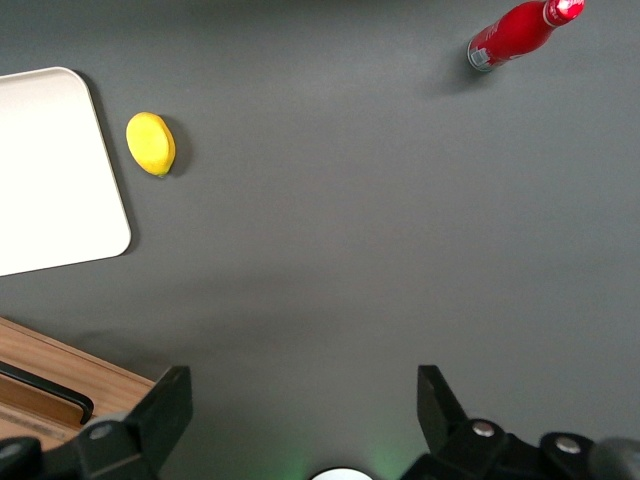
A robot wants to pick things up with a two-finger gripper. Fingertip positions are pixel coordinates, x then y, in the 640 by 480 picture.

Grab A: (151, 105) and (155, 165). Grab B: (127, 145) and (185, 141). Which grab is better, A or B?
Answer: B

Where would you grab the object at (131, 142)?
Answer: [[155, 176], [156, 111]]

